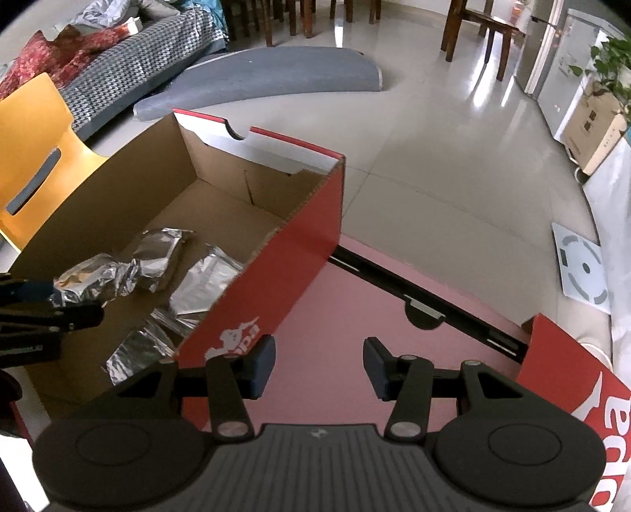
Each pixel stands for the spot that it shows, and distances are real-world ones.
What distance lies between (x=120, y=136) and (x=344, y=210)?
0.985 meters

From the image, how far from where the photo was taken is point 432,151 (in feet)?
2.675

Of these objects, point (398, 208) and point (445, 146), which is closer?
point (398, 208)

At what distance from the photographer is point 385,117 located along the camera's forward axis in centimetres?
90.7

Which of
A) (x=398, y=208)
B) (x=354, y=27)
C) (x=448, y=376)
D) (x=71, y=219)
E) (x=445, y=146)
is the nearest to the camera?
(x=448, y=376)

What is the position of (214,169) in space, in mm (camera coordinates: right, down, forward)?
(-126, -125, 328)

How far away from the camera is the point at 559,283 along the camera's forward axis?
0.580 meters

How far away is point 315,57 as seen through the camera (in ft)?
3.284

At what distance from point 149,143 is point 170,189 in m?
0.077

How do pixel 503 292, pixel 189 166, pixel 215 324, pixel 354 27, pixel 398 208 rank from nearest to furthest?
pixel 215 324 < pixel 189 166 < pixel 503 292 < pixel 398 208 < pixel 354 27

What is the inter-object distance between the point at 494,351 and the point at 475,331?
3.1 cm

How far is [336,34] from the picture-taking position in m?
1.557

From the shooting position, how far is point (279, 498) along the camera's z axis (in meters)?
0.036

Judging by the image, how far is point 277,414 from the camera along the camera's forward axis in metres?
0.228

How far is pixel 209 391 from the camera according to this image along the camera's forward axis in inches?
2.72

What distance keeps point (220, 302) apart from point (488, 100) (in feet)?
5.171

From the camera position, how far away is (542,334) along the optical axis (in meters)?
0.212

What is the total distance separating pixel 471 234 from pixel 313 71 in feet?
2.690

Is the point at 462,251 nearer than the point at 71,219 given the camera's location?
No

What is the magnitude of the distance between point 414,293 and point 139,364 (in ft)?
0.899

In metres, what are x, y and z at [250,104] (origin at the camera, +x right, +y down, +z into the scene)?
(-0.253, -0.630, 0.952)

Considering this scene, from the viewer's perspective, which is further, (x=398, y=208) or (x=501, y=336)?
(x=398, y=208)

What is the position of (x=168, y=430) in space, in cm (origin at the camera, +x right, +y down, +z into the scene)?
(-3.2, 3.4, 5.0)
